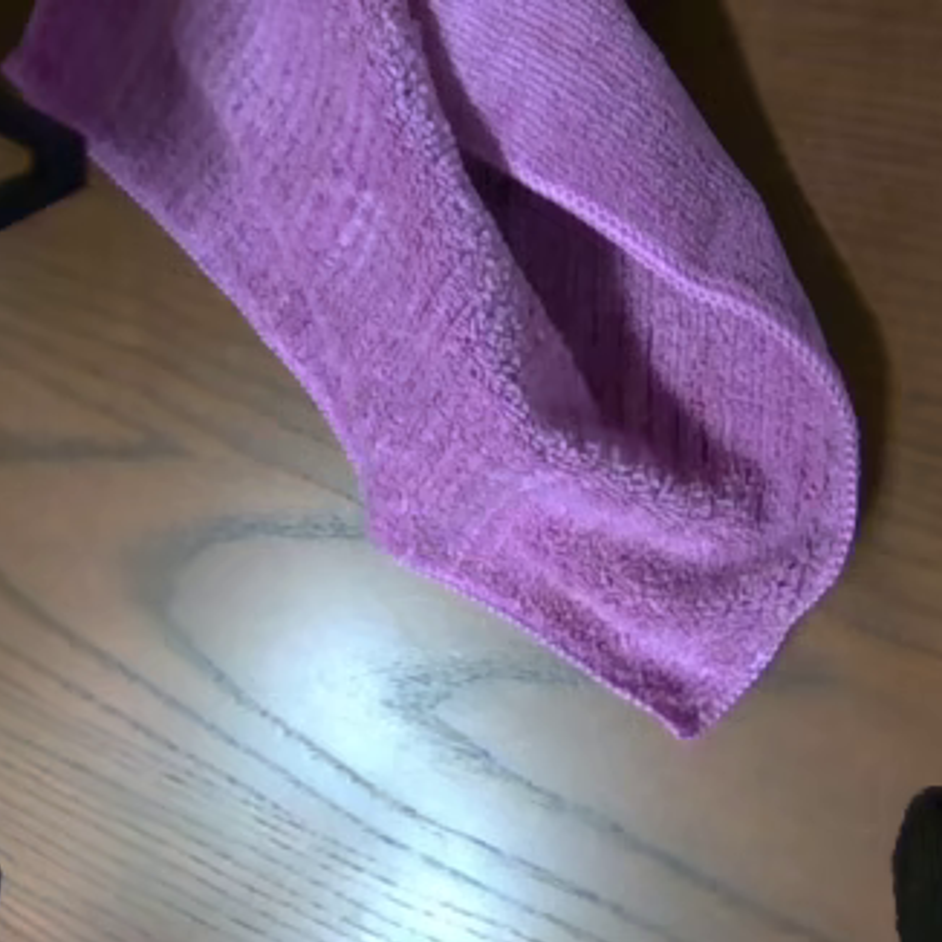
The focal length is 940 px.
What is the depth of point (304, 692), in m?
0.279
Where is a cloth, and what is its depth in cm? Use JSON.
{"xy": [449, 189], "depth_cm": 20.5}
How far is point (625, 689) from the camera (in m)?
0.238
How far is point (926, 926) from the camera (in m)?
0.089
